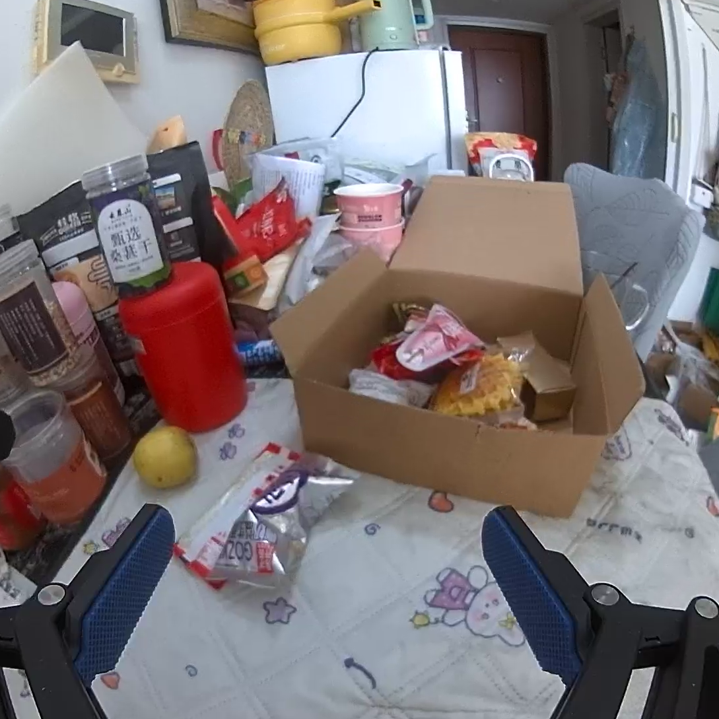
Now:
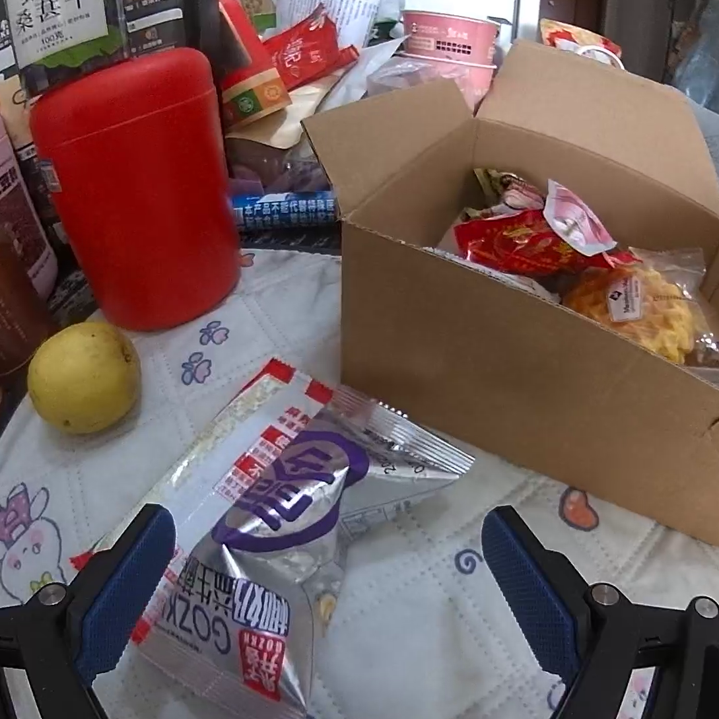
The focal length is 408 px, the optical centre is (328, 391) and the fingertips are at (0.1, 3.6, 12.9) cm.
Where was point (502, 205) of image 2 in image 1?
[403, 331]
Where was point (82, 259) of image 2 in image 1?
[154, 393]
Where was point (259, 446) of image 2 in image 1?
[263, 483]
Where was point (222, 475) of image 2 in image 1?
[246, 498]
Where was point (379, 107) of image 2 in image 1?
[313, 299]
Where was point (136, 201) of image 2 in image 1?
[188, 361]
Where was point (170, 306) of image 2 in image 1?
[209, 418]
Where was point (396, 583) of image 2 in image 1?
[334, 541]
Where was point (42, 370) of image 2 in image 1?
[142, 454]
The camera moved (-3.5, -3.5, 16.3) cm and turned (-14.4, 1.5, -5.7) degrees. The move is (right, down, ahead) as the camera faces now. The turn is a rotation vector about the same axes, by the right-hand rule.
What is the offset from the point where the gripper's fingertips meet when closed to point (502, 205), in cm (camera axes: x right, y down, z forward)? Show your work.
In image 1: (403, 331)
Lens distortion: too large to triangulate
Depth by eye ≈ 22.6 cm
Right of the camera ≈ 11.2 cm
Down from the camera ≈ -12.0 cm
From the fingertips = (right, down, depth) - fingertips = (11.2, -12.0, 22.6) - (0.1, 3.6, 12.9) = (11.1, -15.6, 9.7) cm
Between the fingers? no
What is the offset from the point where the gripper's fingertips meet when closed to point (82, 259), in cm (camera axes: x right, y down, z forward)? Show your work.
In image 1: (154, 393)
Lens distortion: too large to triangulate
Depth by eye ≈ 18.7 cm
Right of the camera ≈ -13.6 cm
Down from the camera ≈ -7.3 cm
From the fingertips = (right, down, depth) - fingertips = (-13.6, -7.3, 18.7) - (0.1, 3.6, 12.9) = (-13.7, -10.9, 5.8) cm
Between the fingers? no
